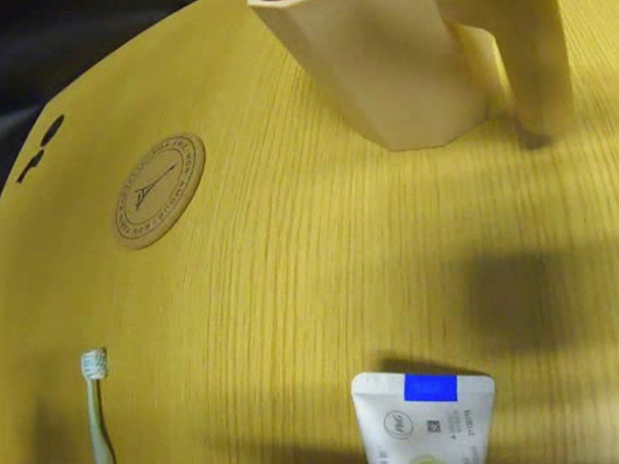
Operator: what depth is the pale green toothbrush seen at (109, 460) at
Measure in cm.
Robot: It's roughly 22.7 centimetres from the lens.
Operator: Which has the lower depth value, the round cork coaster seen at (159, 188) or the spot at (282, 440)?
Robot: It's the spot at (282, 440).
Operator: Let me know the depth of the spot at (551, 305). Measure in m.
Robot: About 0.144 metres from the camera.
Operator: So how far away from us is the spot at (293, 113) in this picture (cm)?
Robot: Around 26.7 centimetres.
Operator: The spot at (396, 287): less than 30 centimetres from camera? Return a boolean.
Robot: True
